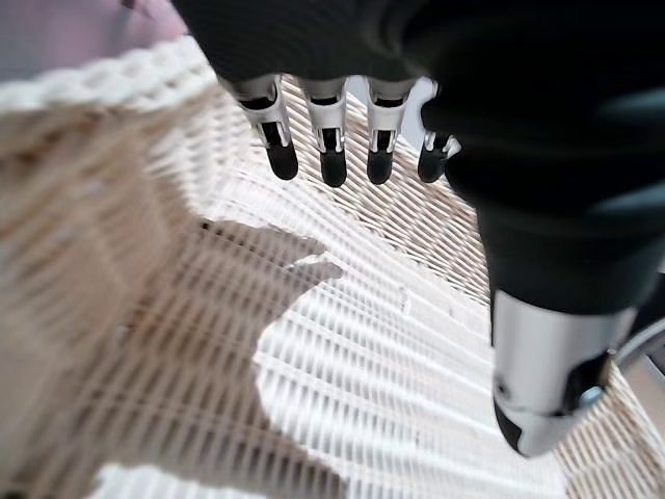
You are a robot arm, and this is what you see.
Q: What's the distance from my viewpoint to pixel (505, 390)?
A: 76 mm from the camera.
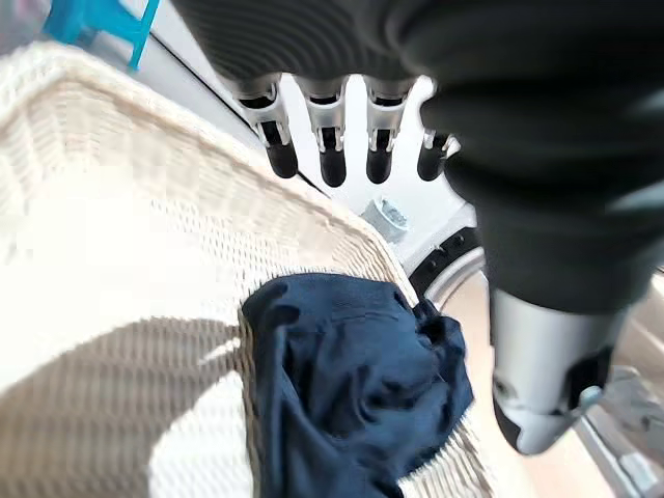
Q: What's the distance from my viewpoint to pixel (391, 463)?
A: 189 mm from the camera.
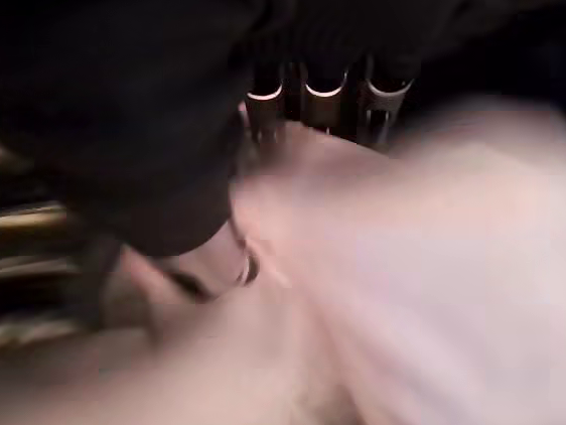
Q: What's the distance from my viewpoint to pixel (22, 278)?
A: 136 mm from the camera.
